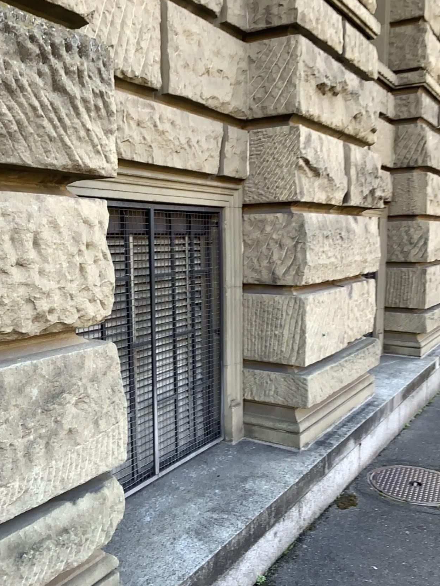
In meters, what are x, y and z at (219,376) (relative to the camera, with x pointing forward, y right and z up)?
(3.65, 0.00, -0.54)

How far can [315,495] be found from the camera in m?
3.31

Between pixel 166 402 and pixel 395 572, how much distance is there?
1.47 metres

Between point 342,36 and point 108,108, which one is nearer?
point 108,108

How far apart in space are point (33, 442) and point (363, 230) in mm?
3010

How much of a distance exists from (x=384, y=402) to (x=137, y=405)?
2.35 metres

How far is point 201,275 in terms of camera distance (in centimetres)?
345

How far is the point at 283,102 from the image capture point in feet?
11.4

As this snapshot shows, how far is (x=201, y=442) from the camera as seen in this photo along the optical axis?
3.60m

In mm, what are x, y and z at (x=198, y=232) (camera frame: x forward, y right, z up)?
(3401, -129, 362)

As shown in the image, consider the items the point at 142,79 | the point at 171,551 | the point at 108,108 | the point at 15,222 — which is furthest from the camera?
the point at 142,79

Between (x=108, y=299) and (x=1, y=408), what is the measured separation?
0.53 meters

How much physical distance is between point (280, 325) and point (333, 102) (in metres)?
1.53

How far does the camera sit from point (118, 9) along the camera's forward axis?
2.25 metres

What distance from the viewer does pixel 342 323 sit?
3.99 metres

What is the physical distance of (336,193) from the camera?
3788mm

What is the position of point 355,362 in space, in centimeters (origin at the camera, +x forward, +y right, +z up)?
(421, 101, -52)

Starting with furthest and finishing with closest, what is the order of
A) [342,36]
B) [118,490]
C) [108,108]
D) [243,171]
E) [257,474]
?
1. [342,36]
2. [243,171]
3. [257,474]
4. [118,490]
5. [108,108]

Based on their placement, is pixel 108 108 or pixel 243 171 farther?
pixel 243 171

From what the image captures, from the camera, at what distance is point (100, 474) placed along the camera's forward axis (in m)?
1.98

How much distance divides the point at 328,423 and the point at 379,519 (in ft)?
2.26

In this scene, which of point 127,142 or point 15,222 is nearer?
point 15,222

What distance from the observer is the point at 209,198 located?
10.8 ft
